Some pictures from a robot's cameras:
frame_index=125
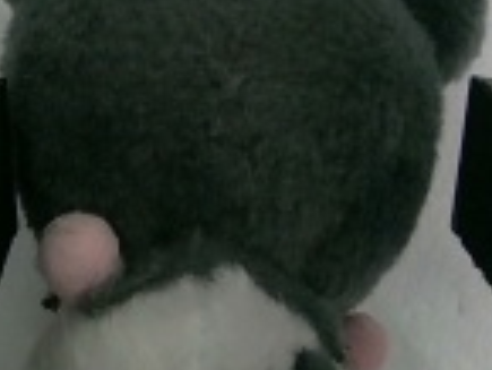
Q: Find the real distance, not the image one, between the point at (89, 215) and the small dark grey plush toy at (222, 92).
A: 0.020 m
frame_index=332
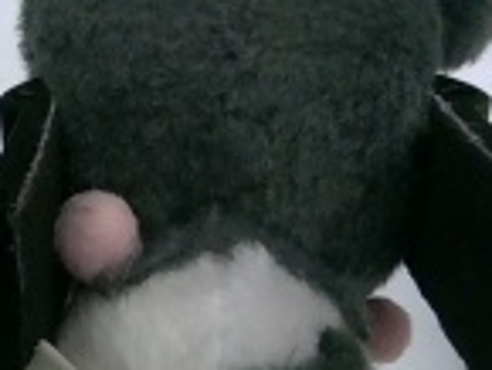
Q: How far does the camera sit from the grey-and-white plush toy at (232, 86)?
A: 0.083 m
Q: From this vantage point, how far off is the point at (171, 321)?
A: 0.078 m
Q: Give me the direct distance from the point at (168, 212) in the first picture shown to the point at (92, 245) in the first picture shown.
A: 0.015 m
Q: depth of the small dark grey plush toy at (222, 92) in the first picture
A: 0.082 m
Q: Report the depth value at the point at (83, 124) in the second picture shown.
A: 0.088 m
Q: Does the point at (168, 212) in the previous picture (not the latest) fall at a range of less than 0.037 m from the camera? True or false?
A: false
